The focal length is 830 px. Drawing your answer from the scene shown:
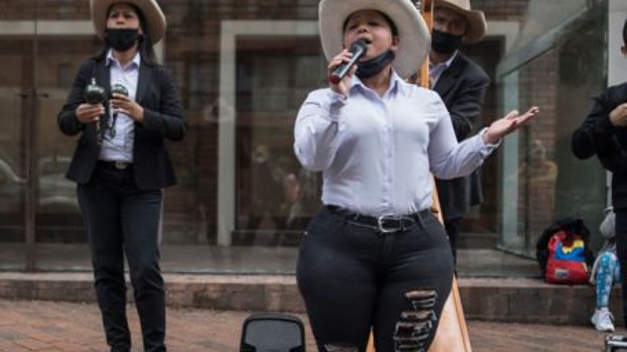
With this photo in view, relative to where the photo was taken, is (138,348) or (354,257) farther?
(138,348)

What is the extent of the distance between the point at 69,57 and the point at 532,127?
4548 mm

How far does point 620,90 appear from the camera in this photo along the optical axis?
176 inches

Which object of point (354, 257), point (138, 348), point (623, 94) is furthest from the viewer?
point (138, 348)

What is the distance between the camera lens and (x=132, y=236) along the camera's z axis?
15.1 feet

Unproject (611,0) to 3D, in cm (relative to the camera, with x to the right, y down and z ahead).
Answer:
(265, -156, 756)

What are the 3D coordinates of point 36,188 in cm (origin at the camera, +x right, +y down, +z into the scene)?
(-267, 12, 785)

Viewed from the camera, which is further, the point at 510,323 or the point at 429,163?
the point at 510,323

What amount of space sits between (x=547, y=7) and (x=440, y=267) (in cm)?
540

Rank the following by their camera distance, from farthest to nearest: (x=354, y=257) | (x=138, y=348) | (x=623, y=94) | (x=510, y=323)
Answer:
(x=510, y=323) > (x=138, y=348) > (x=623, y=94) > (x=354, y=257)

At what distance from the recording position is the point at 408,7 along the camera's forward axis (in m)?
3.15

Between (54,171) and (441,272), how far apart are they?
589 centimetres

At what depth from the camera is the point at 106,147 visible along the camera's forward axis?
458 centimetres

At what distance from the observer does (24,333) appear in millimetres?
5752

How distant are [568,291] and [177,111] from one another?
13.2 ft

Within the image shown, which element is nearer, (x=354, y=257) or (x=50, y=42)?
(x=354, y=257)

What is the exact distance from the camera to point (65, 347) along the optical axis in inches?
212

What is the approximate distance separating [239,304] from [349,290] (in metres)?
4.36

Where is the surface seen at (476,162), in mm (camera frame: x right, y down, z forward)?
(630, -52, 3248)

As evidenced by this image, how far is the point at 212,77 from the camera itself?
27.0 feet

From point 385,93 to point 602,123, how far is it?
5.59 ft

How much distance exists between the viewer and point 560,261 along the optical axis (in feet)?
23.9

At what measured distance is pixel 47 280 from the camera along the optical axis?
7.25 metres
